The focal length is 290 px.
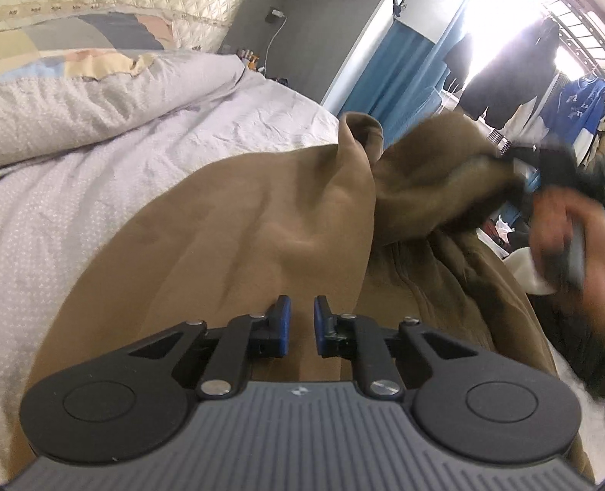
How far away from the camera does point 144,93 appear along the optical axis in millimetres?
322

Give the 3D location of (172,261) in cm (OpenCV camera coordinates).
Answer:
(-8.1, 1.0, 16.6)

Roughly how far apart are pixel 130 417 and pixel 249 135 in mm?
538

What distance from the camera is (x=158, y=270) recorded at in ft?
0.519

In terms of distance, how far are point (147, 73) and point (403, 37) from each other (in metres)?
2.265

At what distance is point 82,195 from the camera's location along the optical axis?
211 mm

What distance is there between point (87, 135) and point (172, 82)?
190 millimetres

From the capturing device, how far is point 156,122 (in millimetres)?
386

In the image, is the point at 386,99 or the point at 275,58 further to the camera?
the point at 386,99

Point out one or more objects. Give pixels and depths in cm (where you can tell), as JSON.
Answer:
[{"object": "large brown garment", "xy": [244, 240]}, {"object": "pale lilac sheet", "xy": [91, 195], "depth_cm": 21.5}]

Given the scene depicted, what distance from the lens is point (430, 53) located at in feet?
5.679

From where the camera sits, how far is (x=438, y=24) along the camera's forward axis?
1.572m

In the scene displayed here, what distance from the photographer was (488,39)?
1.351 metres

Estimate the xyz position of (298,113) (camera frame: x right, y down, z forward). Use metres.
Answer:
(-0.012, -0.352, 0.710)

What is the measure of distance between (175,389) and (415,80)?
2491 millimetres

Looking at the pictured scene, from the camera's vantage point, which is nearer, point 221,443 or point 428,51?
point 221,443

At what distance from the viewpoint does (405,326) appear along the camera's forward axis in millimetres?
93

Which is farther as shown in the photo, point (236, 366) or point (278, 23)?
point (278, 23)
